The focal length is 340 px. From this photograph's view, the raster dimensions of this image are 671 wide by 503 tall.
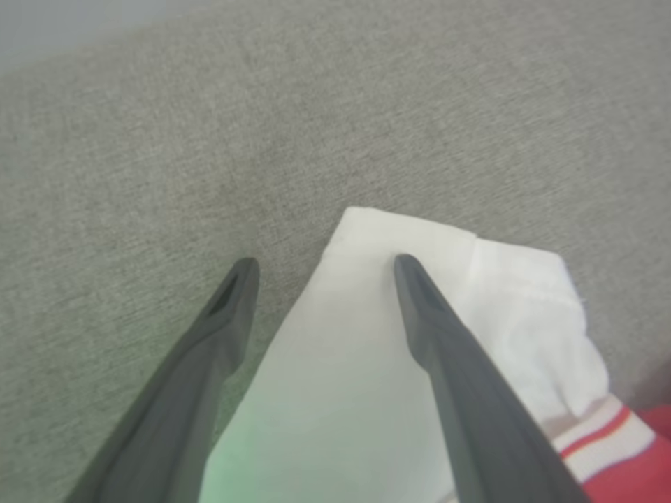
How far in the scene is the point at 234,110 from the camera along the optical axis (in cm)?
13.3

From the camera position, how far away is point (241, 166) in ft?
0.42

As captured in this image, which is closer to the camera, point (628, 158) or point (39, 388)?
point (39, 388)

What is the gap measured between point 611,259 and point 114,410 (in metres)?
0.19

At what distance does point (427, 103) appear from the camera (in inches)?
5.39

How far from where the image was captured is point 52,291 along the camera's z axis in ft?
0.38

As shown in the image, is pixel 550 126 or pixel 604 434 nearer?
pixel 604 434

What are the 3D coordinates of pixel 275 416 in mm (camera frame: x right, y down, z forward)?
(-19, 53, 112)

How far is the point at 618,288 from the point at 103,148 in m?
0.20

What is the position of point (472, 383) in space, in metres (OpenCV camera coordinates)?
(0.026, 0.025, 0.065)

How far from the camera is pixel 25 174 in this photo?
0.406 ft

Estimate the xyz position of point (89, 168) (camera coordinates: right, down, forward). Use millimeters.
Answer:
(-91, -31, 125)

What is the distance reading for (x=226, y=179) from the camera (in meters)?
0.13

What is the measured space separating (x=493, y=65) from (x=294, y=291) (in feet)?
0.42

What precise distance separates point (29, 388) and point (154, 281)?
0.05 metres

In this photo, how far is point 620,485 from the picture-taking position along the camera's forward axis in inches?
3.91

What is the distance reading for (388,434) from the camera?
0.356 feet

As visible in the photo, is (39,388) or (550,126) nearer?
(39,388)

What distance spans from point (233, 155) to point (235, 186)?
0.042ft

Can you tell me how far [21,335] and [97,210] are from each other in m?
0.05

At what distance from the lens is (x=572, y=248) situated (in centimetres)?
12.9
